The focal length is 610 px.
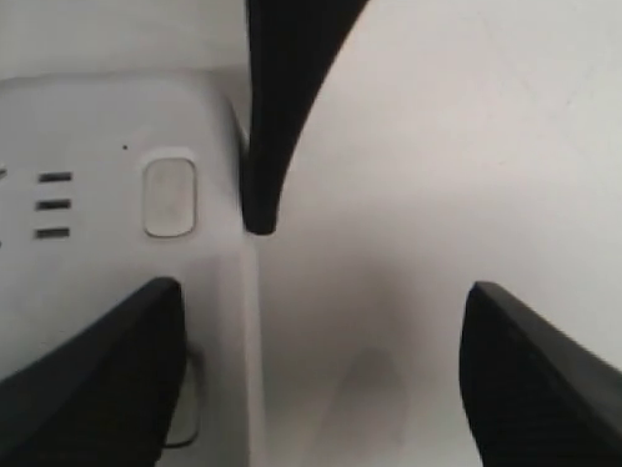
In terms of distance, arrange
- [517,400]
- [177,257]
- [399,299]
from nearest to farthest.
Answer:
[517,400], [177,257], [399,299]

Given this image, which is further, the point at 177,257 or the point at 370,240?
the point at 370,240

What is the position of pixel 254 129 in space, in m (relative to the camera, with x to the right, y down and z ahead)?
(-0.011, -0.021, 0.122)

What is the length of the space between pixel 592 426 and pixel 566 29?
5.44 inches

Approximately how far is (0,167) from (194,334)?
0.192ft

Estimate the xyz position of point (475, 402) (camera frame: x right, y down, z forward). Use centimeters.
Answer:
(3.0, 3.1, 11.5)

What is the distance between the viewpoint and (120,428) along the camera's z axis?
0.298 feet

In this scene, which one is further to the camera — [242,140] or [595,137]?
[595,137]

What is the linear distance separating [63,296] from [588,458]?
0.344 feet

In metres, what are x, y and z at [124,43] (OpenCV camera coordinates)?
(-0.054, -0.055, 0.176)

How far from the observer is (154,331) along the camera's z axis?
0.338 feet

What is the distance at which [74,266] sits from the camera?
0.443 ft

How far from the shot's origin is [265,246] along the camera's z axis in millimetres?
163

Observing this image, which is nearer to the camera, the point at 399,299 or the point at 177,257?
the point at 177,257

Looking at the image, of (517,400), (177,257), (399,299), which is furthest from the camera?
(399,299)

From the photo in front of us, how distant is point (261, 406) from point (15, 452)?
94mm

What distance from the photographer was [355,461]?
15.2cm

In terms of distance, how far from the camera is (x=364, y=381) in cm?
15.6

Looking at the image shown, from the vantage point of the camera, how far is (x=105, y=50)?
17.5 centimetres

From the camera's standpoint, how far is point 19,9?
7.01 inches

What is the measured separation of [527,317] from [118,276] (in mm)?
84

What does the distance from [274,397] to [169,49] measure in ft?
0.330

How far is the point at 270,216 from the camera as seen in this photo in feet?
0.455
